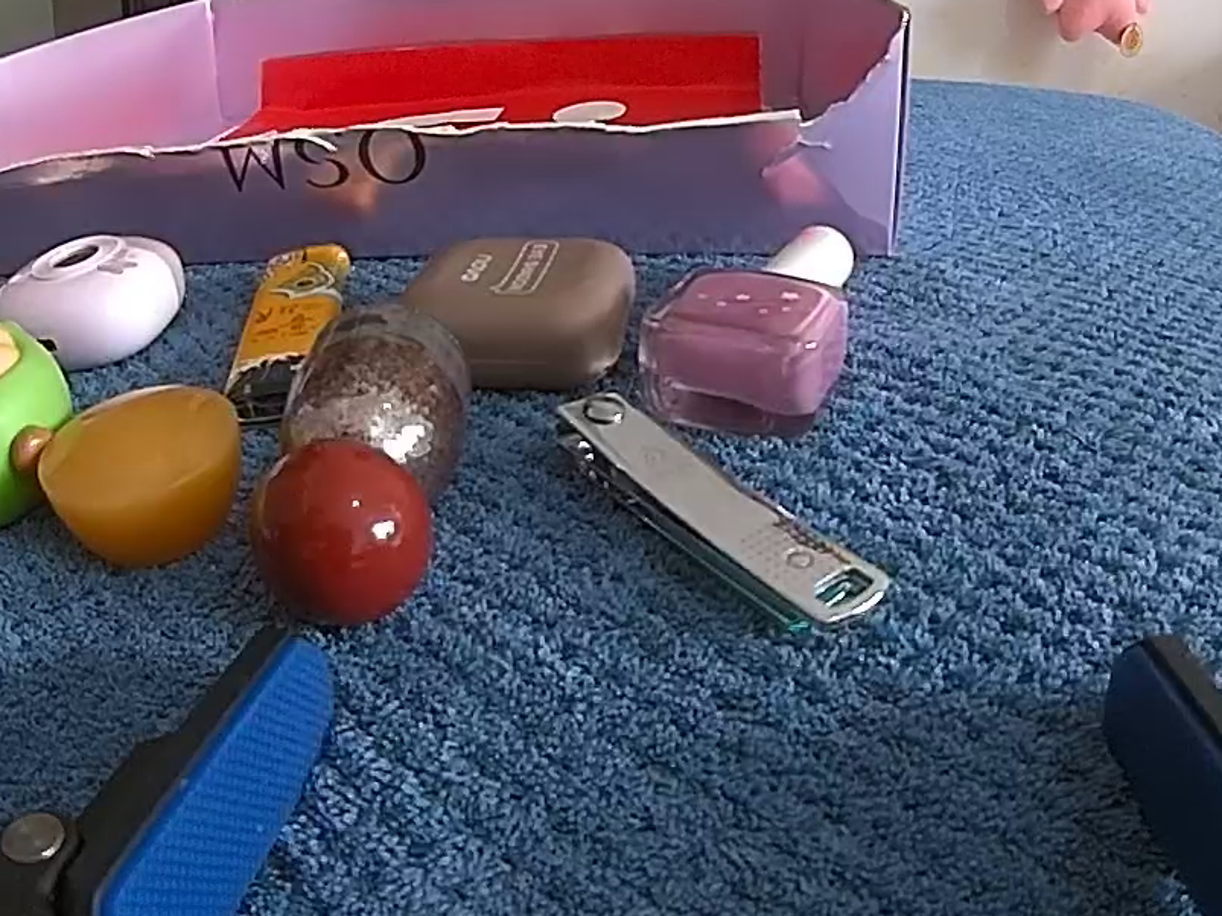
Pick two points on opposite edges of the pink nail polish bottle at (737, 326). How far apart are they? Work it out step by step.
Real size ≈ 3.7 cm
Edges: (644, 319), (846, 335)
Size in the image = √((846 - 644)² + (335 - 319)²) = 203 px
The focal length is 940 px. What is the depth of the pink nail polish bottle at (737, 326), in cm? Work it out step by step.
Depth = focal length · real size / size in the image = 940 · 3.7 / 203 = 17.1 cm
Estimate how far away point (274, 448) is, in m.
0.158
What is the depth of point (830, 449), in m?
0.163
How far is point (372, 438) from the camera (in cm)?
12.9
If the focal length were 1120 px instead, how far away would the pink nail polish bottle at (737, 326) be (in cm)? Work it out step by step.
Depth = focal length · real size / size in the image = 1120 · 3.7 / 203 = 20.4 cm
